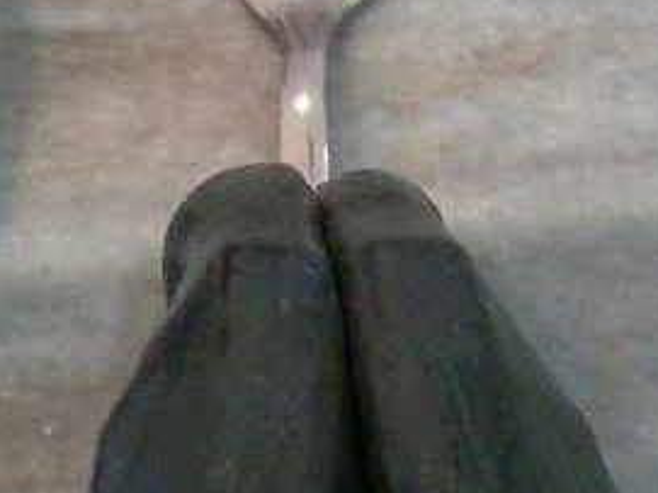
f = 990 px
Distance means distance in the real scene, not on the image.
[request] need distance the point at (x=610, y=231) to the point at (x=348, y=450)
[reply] Around 5 centimetres, point to point.
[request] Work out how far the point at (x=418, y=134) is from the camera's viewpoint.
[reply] The point at (x=418, y=134) sits about 12 centimetres away.
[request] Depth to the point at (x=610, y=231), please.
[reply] Looks like 10 centimetres.
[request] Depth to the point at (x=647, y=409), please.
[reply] About 9 centimetres.
